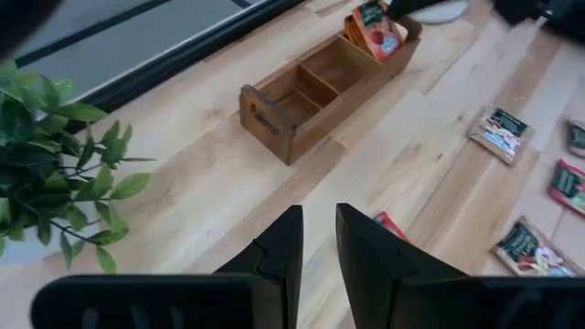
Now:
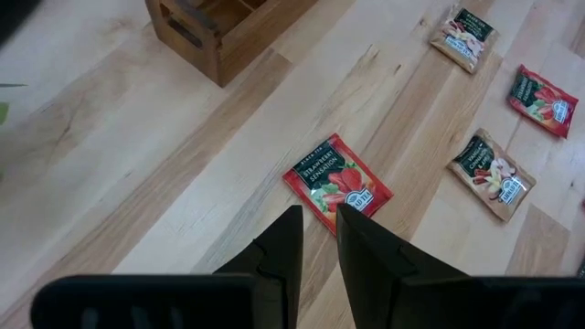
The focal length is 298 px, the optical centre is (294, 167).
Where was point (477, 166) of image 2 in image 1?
[522, 253]
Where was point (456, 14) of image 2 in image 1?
[492, 112]
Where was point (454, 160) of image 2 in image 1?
[497, 244]
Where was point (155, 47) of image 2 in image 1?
[238, 131]
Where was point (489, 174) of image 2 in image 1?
[534, 261]
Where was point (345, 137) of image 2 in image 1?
[393, 215]
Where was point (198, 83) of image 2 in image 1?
[270, 161]
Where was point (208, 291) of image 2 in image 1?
on the gripper
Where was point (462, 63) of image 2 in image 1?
[500, 155]
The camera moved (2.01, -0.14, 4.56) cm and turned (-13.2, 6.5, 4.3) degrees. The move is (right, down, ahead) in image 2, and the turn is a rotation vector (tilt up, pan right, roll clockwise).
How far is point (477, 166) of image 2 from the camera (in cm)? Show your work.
In image 1: (522, 253)
Lens distortion: small
Without the rotation = (522, 253) rotated by (13.2, -6.5, -4.3) degrees = (469, 164)
Parallax in x = 469 - 477 = -8 px, too small to triangulate
Depth by eye ≈ 28.3 cm
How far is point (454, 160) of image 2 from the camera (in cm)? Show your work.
In image 1: (497, 244)
Lens distortion: small
Without the rotation = (497, 244) rotated by (13.2, -6.5, -4.3) degrees = (449, 158)
Parallax in x = 449 - 454 = -5 px, too small to triangulate
Depth by eye ≈ 28.2 cm
